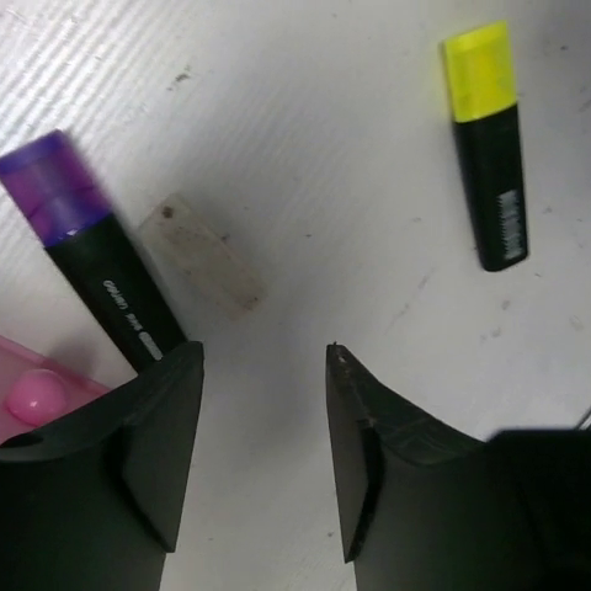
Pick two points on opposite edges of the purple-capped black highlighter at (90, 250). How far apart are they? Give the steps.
Physical span ≈ 2.7 cm
Edge pixels: (60, 270), (123, 229)
Span in pixels = sqrt((123 - 60)^2 + (270 - 229)^2) = 75 px
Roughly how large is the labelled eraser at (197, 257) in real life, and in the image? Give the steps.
Physical span ≈ 5.4 cm
Edge pixels: (153, 212), (250, 310)
Span in pixels = sqrt((250 - 153)^2 + (310 - 212)^2) = 138 px
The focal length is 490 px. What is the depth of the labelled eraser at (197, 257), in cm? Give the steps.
Distance from the camera = focal length * physical span / span in pixels = 490 * 5.4 / 138 = 19.2 cm
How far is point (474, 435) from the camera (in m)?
0.273
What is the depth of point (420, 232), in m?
0.221
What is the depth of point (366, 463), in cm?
7.8
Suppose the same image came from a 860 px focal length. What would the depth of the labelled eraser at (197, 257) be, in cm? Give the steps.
Distance from the camera = focal length * physical span / span in pixels = 860 * 5.4 / 138 = 33.7 cm
